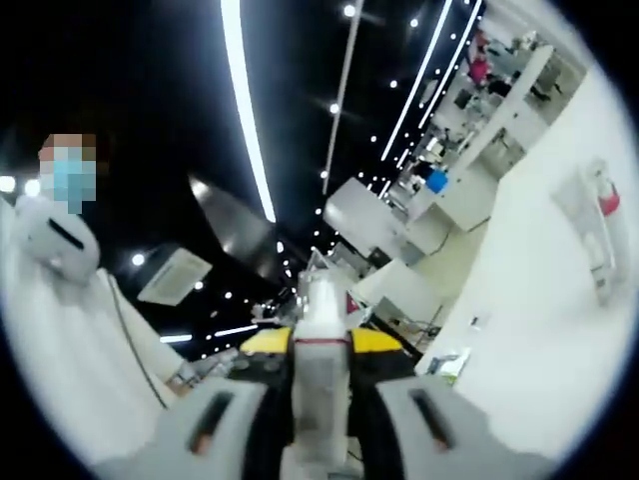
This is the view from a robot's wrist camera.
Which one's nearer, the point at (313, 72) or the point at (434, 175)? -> point at (313, 72)
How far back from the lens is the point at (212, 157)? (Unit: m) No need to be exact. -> 2.0
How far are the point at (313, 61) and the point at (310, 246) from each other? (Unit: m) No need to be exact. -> 5.1
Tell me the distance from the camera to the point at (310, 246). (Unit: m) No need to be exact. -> 6.4
